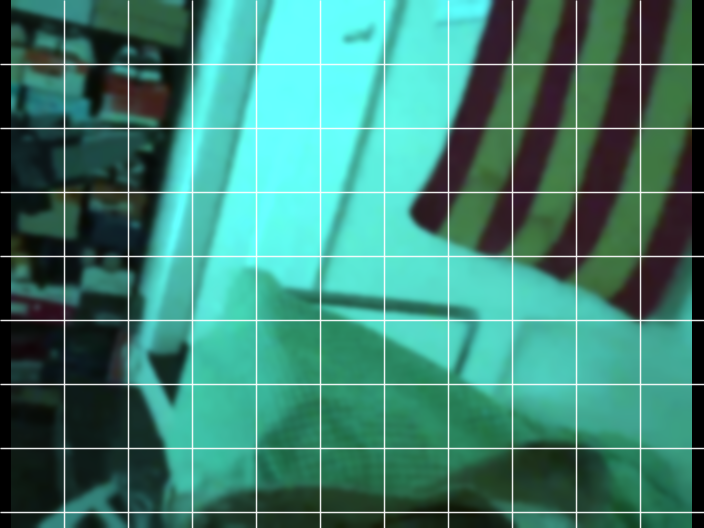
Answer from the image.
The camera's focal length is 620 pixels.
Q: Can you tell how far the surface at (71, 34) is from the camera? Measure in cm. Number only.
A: 185.3
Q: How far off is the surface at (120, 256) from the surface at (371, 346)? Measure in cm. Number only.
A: 180.2
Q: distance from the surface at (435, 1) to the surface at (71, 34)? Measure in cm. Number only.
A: 139.0
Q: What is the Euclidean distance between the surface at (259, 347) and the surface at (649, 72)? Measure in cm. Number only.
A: 44.4
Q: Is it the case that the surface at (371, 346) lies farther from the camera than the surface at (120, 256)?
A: no
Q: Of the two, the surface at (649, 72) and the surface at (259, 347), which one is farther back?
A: surface at (649, 72)
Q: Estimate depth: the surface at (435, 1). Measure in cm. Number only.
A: 94.2
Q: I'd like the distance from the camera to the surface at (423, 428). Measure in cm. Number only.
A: 42.6
